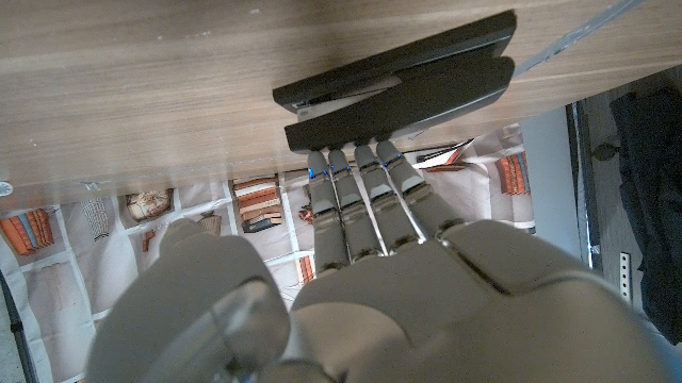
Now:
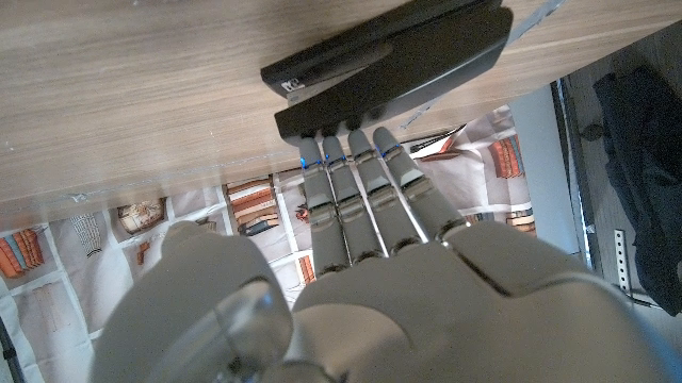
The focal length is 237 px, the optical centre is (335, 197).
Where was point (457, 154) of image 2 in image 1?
[463, 167]
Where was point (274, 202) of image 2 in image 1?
[278, 201]
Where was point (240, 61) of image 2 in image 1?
[253, 82]
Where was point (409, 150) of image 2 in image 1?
[415, 160]
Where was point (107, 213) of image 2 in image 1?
[115, 199]
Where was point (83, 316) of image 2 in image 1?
[88, 297]
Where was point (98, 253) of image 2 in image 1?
[105, 238]
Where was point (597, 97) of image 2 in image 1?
[613, 116]
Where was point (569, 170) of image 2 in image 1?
[578, 189]
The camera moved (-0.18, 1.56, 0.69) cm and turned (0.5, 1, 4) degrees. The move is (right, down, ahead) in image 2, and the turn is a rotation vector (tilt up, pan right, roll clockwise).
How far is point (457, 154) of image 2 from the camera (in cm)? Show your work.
In image 1: (463, 167)
Lens distortion: small
Without the rotation = (463, 167) rotated by (-0.5, -1, -4) degrees = (455, 161)
Parallax in y = 161 - 154 = 7 px, too small to triangulate
Depth by eye: about 69.2 cm
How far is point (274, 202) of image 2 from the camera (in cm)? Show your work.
In image 1: (278, 201)
Lens distortion: small
Without the rotation = (278, 201) rotated by (-0.5, -1, -4) degrees = (274, 207)
Parallax in y = 207 - 202 = 5 px, too small to triangulate
Depth by eye: about 70.0 cm
